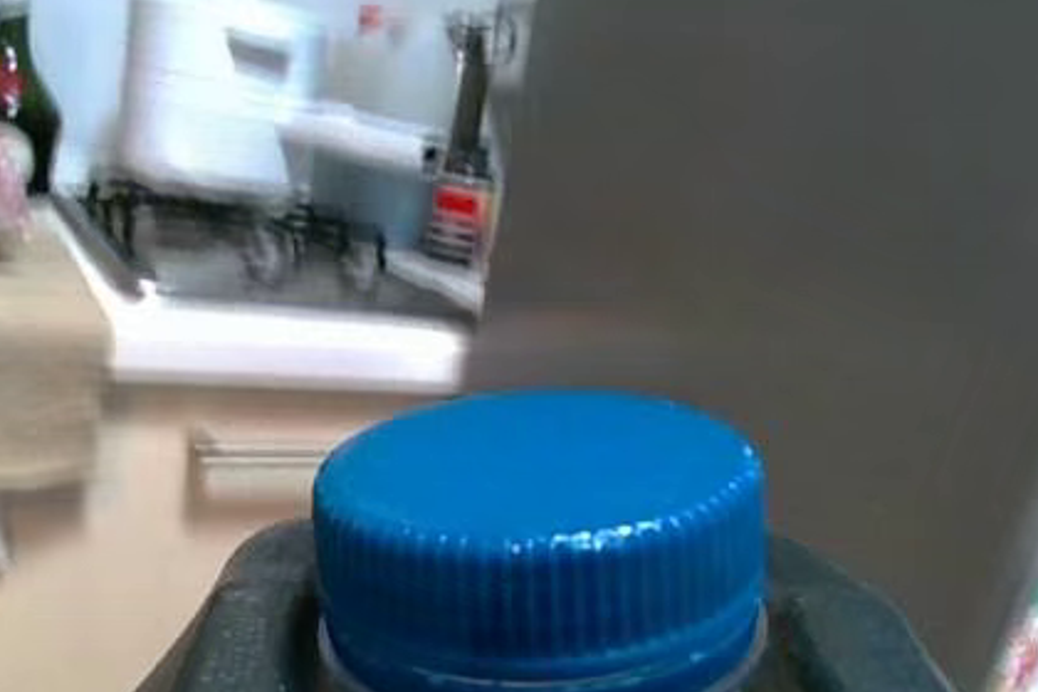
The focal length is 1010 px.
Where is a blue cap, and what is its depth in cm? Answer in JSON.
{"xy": [540, 559], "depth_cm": 5.9}
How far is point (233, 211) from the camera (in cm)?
92.5
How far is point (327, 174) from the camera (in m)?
0.983
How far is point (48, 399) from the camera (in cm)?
59.2
